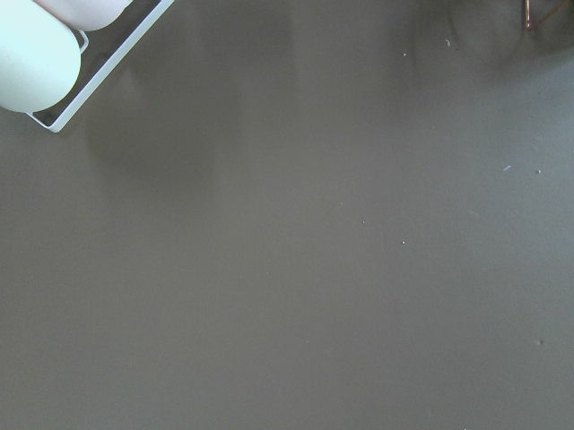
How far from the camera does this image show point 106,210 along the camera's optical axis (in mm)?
375

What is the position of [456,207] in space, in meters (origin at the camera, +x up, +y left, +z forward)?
(0.010, -0.161, 0.397)

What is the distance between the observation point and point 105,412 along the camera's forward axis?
0.361m

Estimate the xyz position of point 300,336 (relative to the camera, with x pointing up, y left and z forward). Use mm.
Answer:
(-108, -11, 378)

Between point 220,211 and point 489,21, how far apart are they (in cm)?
32.7

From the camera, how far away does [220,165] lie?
38.6 centimetres

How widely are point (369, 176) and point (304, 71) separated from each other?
118mm

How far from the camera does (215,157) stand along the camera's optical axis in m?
0.386

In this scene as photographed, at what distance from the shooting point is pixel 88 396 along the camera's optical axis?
361 mm

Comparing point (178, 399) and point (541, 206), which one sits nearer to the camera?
point (178, 399)

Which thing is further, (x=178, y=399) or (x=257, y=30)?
(x=257, y=30)

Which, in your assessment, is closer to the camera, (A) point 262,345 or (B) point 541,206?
(A) point 262,345

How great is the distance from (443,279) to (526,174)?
133 millimetres

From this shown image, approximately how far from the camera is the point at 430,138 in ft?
1.316

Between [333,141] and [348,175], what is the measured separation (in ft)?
0.116

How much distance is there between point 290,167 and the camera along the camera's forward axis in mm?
390

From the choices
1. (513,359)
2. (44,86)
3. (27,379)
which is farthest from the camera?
(513,359)

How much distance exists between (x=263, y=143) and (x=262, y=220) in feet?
0.237

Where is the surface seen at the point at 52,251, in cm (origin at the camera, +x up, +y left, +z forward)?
(-3.0, 20.8, 36.9)

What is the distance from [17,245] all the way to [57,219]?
0.136 feet

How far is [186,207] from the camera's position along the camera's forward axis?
380 millimetres

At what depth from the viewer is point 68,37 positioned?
294mm

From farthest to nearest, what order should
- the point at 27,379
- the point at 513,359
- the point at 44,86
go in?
the point at 513,359
the point at 27,379
the point at 44,86
